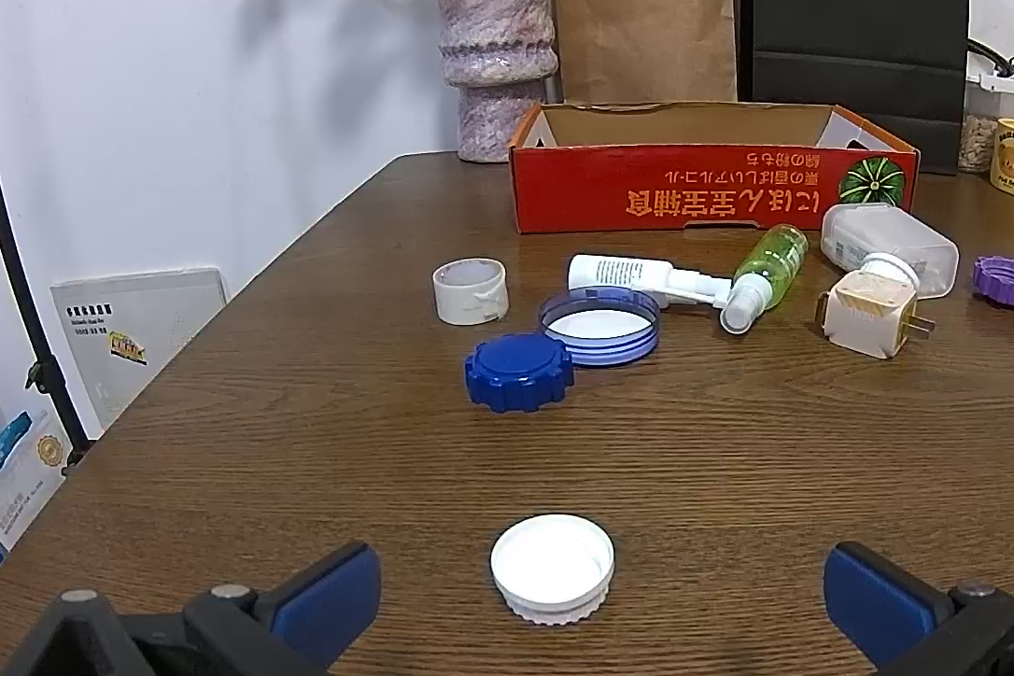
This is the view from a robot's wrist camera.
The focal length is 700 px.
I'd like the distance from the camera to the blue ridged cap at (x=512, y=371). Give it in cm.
33 centimeters
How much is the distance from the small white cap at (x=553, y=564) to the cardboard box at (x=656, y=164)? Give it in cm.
37 centimeters
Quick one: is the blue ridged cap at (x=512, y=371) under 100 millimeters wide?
Yes
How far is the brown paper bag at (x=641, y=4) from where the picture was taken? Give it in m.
0.71 meters
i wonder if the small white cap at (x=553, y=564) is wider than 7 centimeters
No
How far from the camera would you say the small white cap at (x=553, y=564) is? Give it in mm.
225 millimeters
